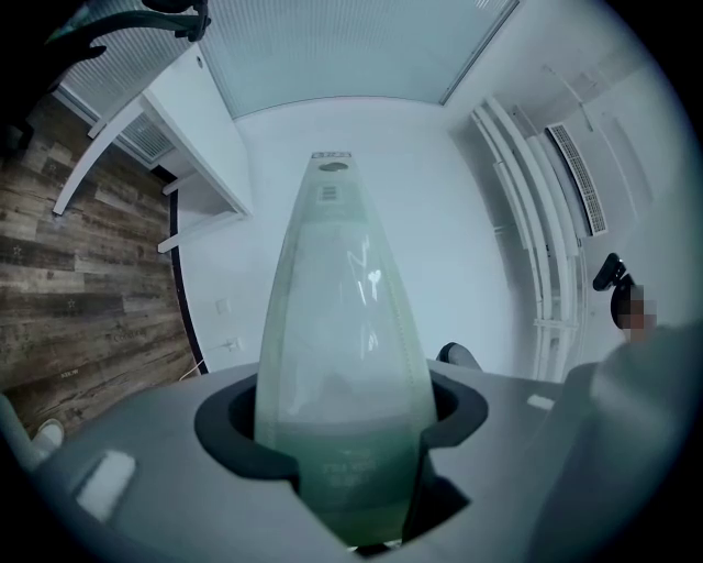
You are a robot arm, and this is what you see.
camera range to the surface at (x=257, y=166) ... 0.920 m
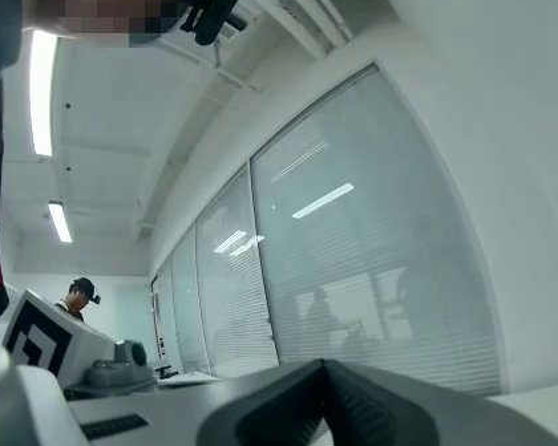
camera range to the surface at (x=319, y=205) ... 0.952 m
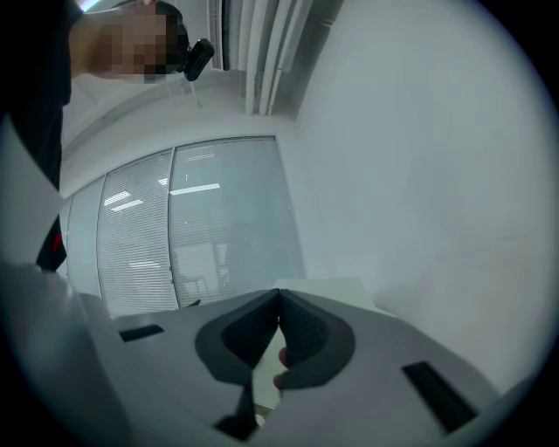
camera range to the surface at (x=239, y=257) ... 0.938 m
